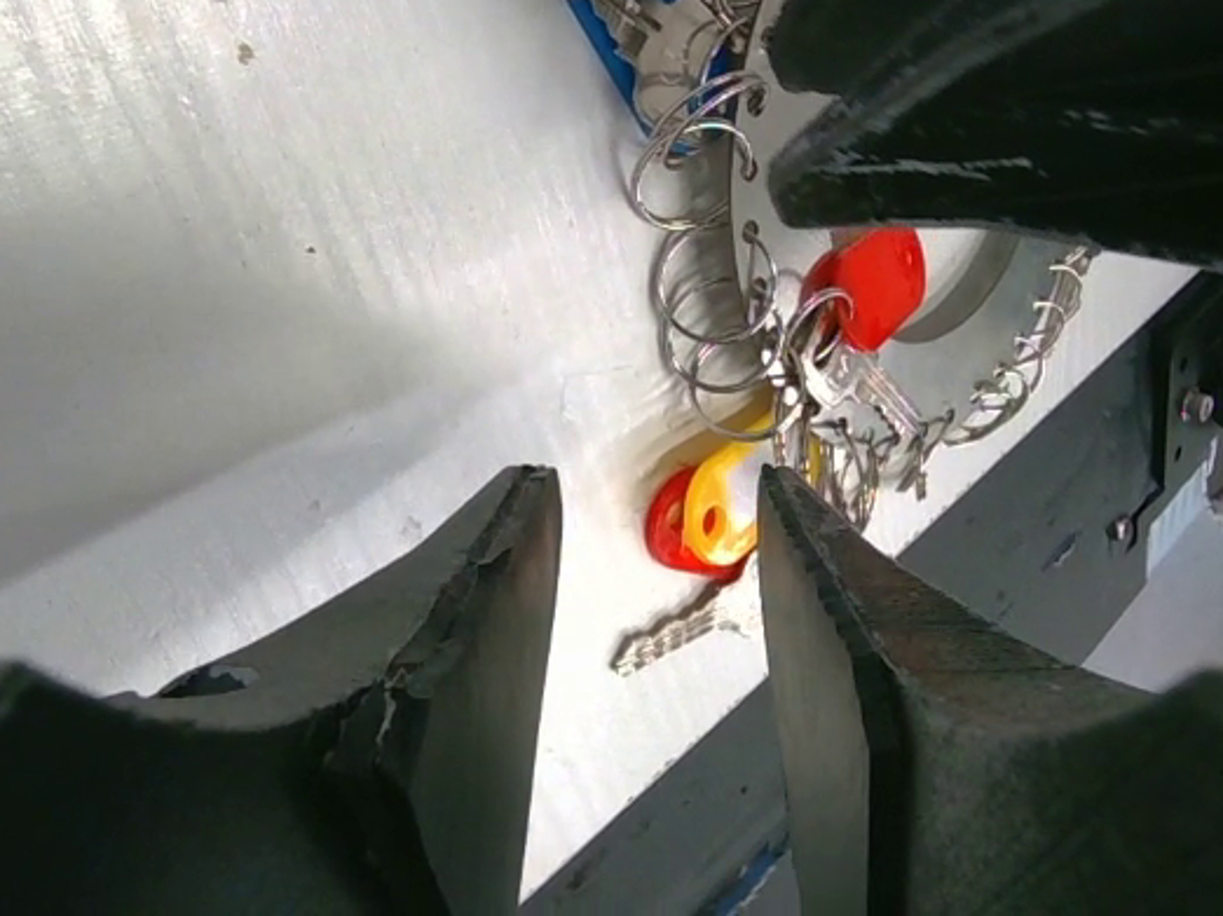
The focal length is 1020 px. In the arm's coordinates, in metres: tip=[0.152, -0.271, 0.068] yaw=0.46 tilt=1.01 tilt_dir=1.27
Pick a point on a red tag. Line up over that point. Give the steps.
Red tag: at (875, 270)
Spot straight below the gripper: (497, 442)
Gap right in the picture ≈ 0.086 m
Gap up in the picture ≈ 0.023 m
Picture right, in the arm's axes = (cos(yaw), sin(yaw)) = (cos(0.46), sin(0.46)) = (0.896, 0.444)
Picture up, in the arm's axes = (-sin(yaw), cos(yaw)) = (-0.444, 0.896)
Move = gap right · picture right + gap up · picture up = 0.086 · (0.896, 0.444) + 0.023 · (-0.444, 0.896) = (0.067, 0.059) m
Target = tip + move = (0.152, -0.271) + (0.067, 0.059) = (0.219, -0.212) m
Length of the move = √(0.067² + 0.059²) = 0.089 m
Lined up before moving (within 0.02 m)? 0.089 ≥ 0.02, so no
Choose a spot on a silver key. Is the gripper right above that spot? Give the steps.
Silver key: at (722, 610)
Spot straight below the gripper: (497, 442)
Gap right in the picture ≈ 0.060 m
Gap up in the picture ≈ -0.052 m
Picture right, in the arm's axes = (cos(yaw), sin(yaw)) = (cos(0.46), sin(0.46)) = (0.896, 0.444)
Picture up, in the arm's axes = (-sin(yaw), cos(yaw)) = (-0.444, 0.896)
Move = gap right · picture right + gap up · picture up = 0.060 · (0.896, 0.444) + (-0.052) · (-0.444, 0.896) = (0.077, -0.020) m
Target = tip + move = (0.152, -0.271) + (0.077, -0.020) = (0.229, -0.291) m
Length of the move = √(0.077² + (-0.020)²) = 0.080 m
Lined up (within 0.02 m)? 0.080 ≥ 0.02, so no
